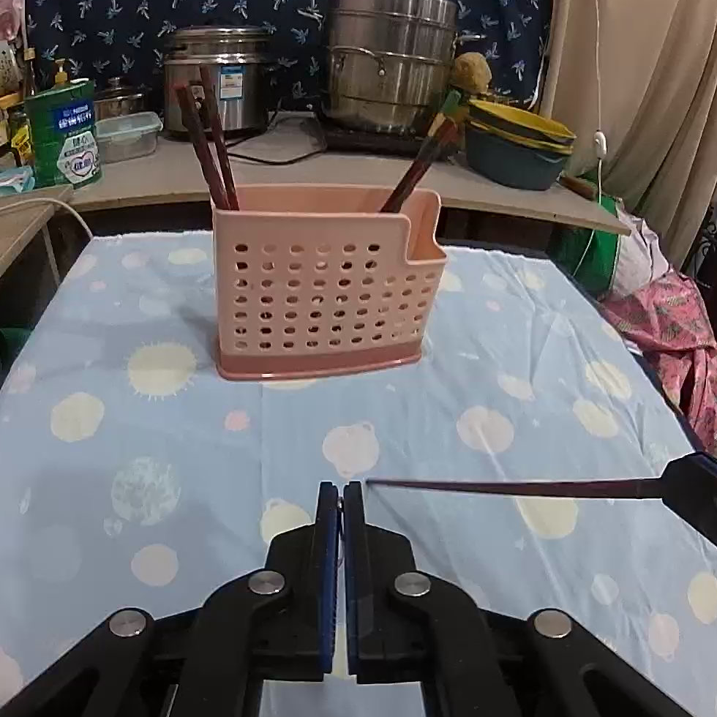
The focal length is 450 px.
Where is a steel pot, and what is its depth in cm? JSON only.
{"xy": [390, 35], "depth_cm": 66.2}
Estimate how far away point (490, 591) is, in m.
0.255
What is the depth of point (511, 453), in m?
0.337
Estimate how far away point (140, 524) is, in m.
0.262
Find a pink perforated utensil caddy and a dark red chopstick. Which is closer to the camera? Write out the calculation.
Pink perforated utensil caddy: pixel (325, 283), depth ≈ 32.5 cm
Dark red chopstick: pixel (434, 144), depth ≈ 28.0 cm
Depths: 28.0 < 32.5
Closer: dark red chopstick
